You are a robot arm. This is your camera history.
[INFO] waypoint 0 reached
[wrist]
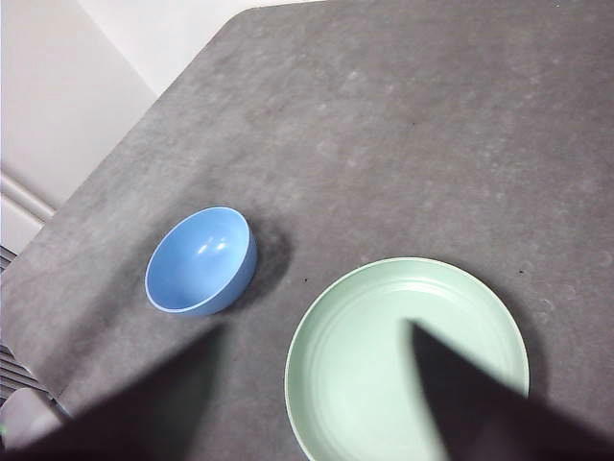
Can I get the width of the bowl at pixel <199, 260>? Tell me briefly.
In reality, the bowl at pixel <199, 260> is 5.1 in wide.
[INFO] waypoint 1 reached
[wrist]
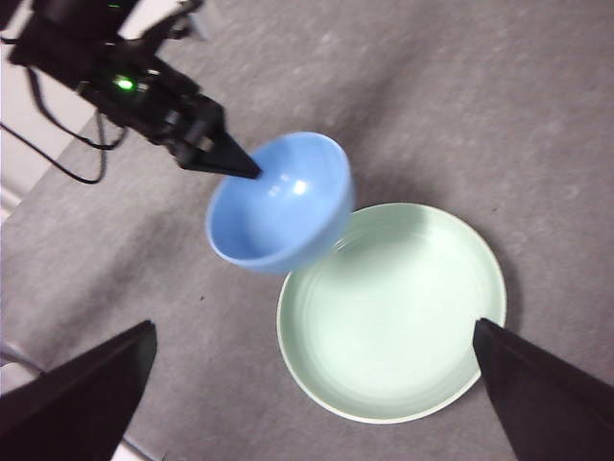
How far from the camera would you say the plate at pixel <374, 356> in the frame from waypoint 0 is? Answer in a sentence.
The camera is separated from the plate at pixel <374, 356> in the frame from waypoint 0 by 15.1 in.
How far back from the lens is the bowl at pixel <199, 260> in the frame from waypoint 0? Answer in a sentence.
The camera sees the bowl at pixel <199, 260> in the frame from waypoint 0 at a depth of 20.7 in.
